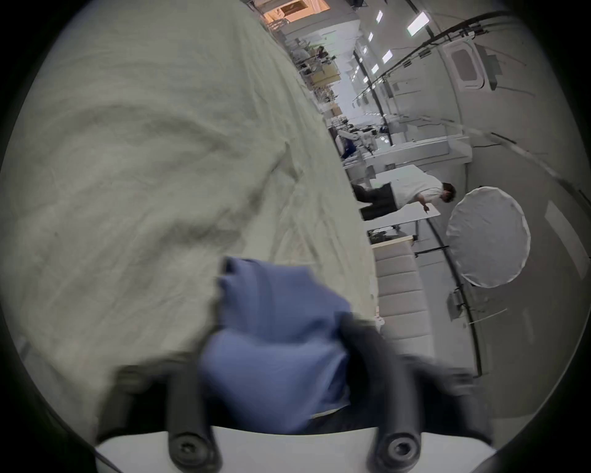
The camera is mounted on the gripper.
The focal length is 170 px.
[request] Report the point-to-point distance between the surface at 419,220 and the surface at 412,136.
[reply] Approximately 5.17 m.
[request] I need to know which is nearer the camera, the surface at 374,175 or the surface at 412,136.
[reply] The surface at 374,175.
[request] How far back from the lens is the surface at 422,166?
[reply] Approximately 4.84 m.
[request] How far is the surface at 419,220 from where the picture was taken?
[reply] Approximately 2.50 m.
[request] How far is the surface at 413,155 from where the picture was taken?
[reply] Approximately 4.67 m.
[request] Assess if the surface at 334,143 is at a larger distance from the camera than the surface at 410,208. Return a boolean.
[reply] True
